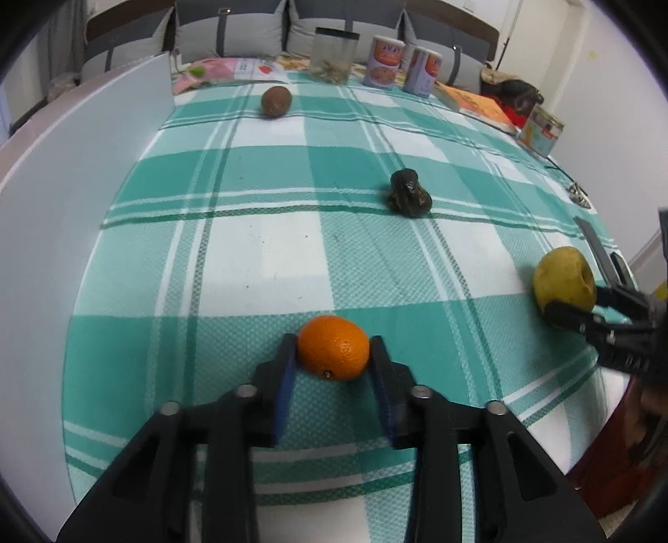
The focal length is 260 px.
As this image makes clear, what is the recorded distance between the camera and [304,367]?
11.3 cm

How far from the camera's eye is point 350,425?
4.25 inches

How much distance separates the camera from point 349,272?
6.16 inches

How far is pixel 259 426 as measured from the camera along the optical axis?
0.06m

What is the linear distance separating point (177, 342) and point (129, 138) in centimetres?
21.9

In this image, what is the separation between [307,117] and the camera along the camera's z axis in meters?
0.28

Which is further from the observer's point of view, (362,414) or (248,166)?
(248,166)

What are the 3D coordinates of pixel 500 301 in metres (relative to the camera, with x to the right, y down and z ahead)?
(0.128, 0.019, 0.163)

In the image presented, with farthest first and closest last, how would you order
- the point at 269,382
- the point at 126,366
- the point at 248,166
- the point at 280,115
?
the point at 280,115 > the point at 248,166 > the point at 126,366 > the point at 269,382

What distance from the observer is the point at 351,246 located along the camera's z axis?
16.8 centimetres

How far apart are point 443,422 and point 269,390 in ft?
0.17

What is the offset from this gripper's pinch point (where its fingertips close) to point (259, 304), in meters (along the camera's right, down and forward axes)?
(-0.039, -0.020, 0.006)

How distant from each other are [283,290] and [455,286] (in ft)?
0.37

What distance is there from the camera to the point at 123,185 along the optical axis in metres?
0.17

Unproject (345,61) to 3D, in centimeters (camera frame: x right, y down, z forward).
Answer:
(2.9, -40.9, 36.5)

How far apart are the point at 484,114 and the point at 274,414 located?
2.207 ft

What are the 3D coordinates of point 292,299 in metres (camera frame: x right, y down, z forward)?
(-0.021, 0.013, 0.141)

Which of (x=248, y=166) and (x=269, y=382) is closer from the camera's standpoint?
(x=269, y=382)

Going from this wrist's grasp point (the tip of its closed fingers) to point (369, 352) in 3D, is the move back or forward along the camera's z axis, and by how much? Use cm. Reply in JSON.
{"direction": "back", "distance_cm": 2.8}

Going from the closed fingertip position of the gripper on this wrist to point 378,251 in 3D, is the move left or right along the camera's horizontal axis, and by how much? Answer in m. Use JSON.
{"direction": "right", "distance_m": 0.032}

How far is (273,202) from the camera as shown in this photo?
0.596ft

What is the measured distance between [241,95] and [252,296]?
349 millimetres

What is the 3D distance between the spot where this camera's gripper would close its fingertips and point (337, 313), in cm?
1.8

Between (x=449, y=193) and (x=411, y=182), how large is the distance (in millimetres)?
78

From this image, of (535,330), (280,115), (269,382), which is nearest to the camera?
(269,382)

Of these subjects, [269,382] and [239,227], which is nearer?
[269,382]

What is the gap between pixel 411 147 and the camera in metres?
0.27
